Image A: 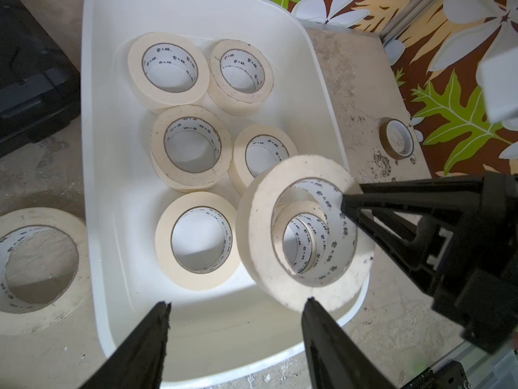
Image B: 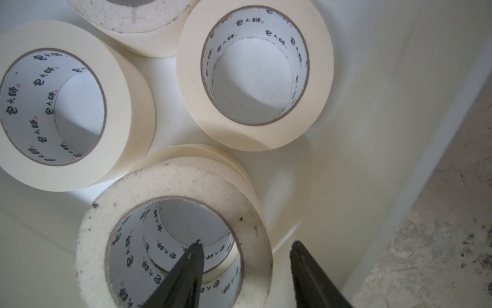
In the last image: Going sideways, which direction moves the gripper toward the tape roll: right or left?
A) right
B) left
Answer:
B)
